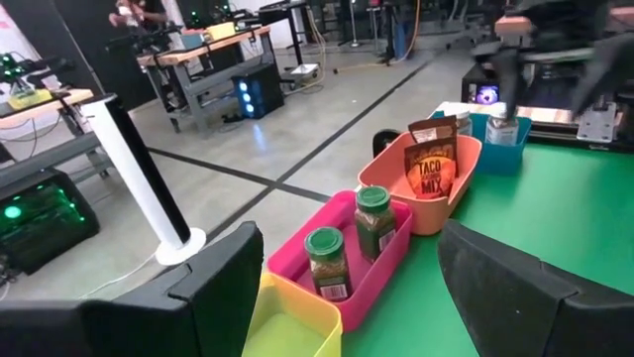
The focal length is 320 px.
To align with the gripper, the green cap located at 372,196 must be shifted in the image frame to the left.
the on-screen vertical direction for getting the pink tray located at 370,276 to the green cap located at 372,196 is up
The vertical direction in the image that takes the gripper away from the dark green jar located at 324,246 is up.
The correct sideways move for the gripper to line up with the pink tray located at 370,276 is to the right.
